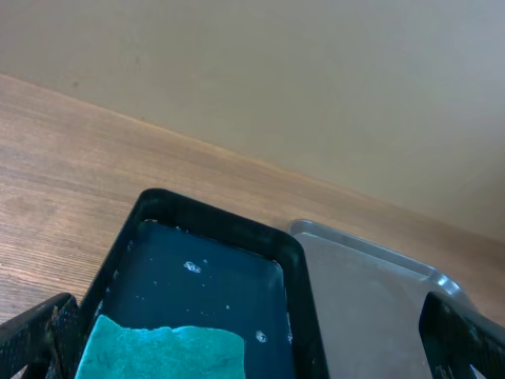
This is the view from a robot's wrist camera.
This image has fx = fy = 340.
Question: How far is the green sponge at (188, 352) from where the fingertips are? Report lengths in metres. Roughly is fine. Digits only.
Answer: 0.16

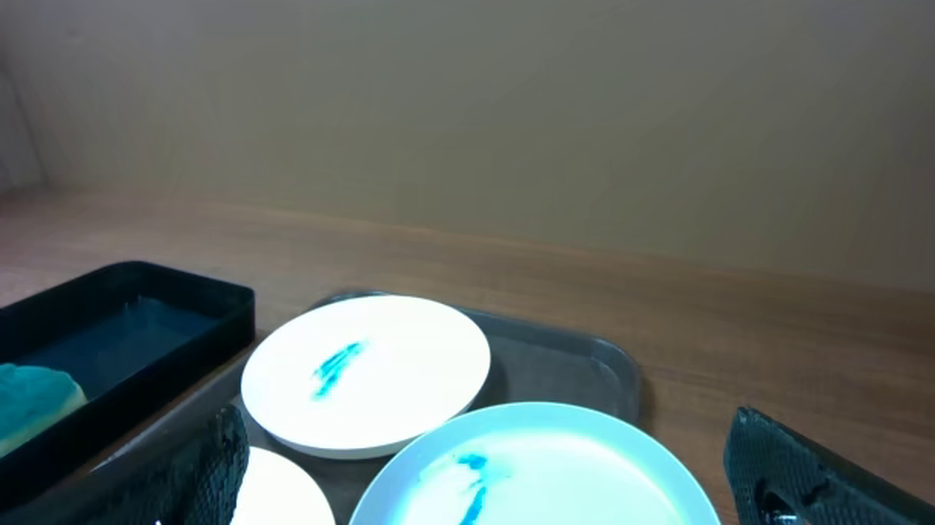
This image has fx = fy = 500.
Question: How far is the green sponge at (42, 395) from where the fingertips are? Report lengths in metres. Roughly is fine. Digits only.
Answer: 0.38

